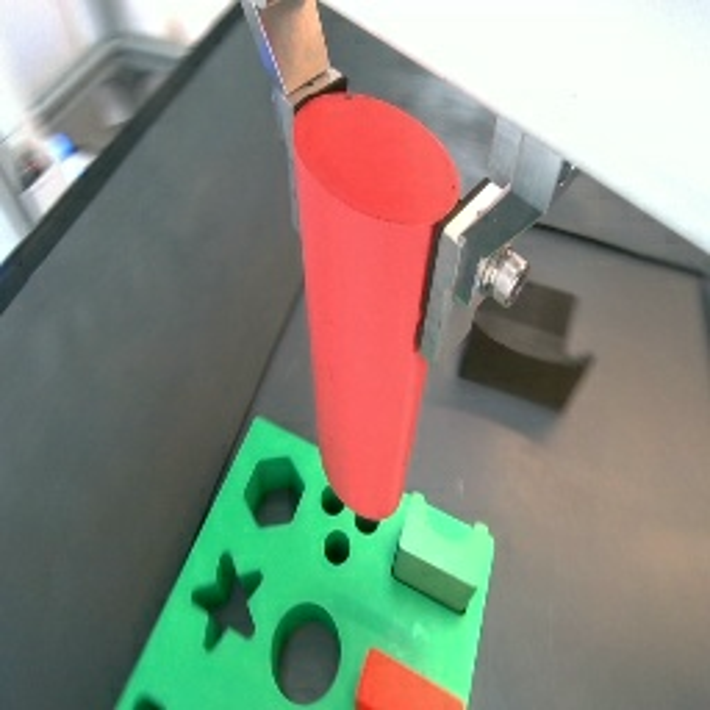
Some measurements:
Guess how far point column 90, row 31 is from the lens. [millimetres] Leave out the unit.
867
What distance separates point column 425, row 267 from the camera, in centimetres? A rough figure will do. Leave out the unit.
12
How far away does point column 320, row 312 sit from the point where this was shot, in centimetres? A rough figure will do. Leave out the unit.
15
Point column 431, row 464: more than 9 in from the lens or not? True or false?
True
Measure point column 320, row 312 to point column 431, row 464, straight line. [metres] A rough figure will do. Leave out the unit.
0.33
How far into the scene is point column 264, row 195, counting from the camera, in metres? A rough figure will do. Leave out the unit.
0.53
